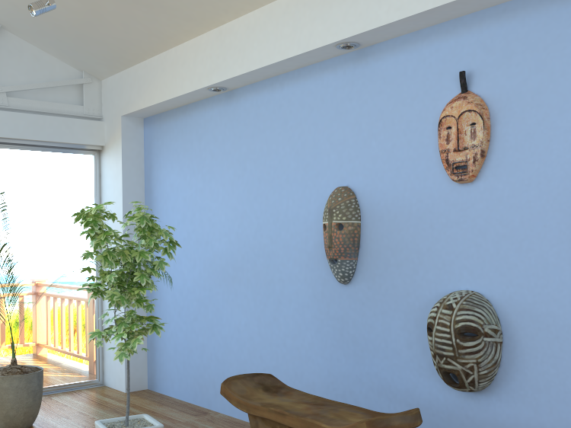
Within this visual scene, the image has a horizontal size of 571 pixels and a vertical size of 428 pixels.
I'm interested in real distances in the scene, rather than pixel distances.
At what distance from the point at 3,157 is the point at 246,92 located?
2081 mm

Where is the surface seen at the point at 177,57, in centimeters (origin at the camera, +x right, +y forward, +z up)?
(-75, 471, 108)

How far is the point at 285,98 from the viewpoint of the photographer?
4.13m

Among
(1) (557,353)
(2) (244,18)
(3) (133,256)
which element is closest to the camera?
(1) (557,353)

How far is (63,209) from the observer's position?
5.44m

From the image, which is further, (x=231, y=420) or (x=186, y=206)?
(x=186, y=206)

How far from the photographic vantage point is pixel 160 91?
16.0ft

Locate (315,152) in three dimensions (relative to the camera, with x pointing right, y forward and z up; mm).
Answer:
(172, 3918, 352)

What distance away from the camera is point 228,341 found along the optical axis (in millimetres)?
4543

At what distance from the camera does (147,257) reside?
11.2ft

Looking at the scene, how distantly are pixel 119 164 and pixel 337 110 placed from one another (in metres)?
2.26

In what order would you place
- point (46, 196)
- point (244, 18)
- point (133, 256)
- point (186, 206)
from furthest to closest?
point (46, 196) > point (186, 206) > point (244, 18) > point (133, 256)

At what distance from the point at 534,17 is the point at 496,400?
1.65 metres

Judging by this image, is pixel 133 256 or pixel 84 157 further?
pixel 84 157

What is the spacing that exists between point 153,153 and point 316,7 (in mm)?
2191

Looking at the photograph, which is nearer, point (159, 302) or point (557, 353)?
point (557, 353)

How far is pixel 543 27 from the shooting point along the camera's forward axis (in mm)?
2876

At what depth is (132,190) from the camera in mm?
5385

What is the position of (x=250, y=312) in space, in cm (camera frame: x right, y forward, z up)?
(-23, 437, -64)

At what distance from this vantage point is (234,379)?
3339 millimetres

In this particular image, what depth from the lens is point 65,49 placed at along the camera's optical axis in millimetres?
5248

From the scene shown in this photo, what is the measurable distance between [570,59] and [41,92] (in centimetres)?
403

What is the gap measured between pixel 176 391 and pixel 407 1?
3298mm
